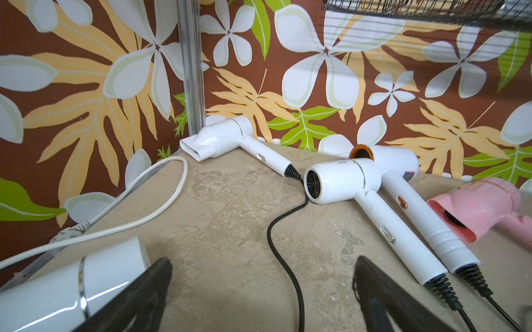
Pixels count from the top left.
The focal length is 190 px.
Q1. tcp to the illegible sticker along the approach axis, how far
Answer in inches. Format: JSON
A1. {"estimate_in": 9.9}

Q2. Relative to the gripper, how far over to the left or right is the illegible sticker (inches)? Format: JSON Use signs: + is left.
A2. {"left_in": -11.1}

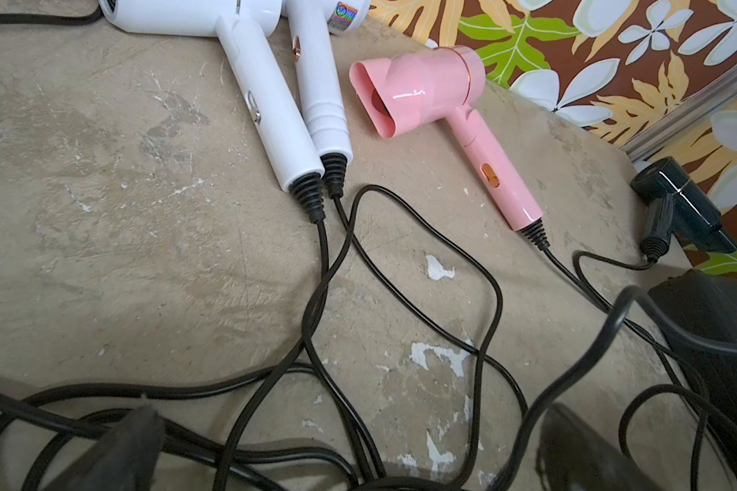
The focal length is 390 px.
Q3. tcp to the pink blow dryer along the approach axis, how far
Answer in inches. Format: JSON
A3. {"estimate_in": 11.5}

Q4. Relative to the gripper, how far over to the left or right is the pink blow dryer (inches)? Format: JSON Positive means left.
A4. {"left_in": -2.4}

